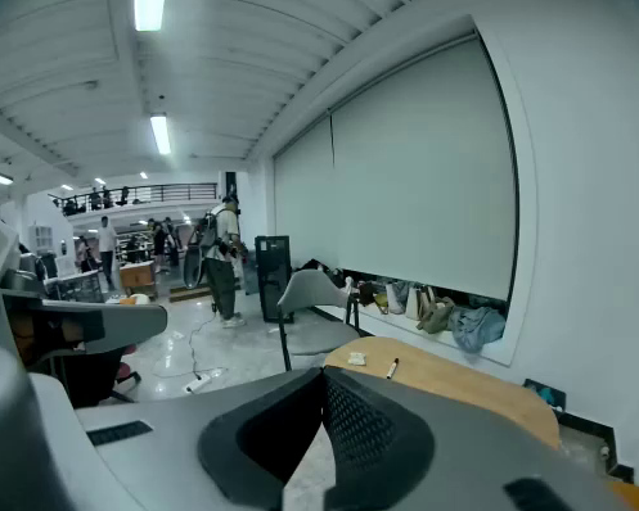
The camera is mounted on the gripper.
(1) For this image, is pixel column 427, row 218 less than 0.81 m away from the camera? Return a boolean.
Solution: false
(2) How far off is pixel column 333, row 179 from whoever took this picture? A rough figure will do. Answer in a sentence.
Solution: It's roughly 2.2 m from the lens.
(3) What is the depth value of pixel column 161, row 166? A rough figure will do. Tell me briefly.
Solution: Approximately 3.3 m.
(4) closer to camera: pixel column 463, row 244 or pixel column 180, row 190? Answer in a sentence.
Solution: It looks like pixel column 463, row 244 is nearer.
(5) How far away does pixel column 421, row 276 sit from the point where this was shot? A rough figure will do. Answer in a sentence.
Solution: Its depth is about 1.5 m.
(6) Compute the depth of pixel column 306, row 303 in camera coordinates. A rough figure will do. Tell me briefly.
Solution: Looks like 1.4 m.
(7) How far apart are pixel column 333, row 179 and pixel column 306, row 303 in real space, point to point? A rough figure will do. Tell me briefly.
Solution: Around 1.5 m.
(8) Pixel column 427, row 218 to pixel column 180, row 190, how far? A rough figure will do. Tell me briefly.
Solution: Somewhere around 5.4 m.
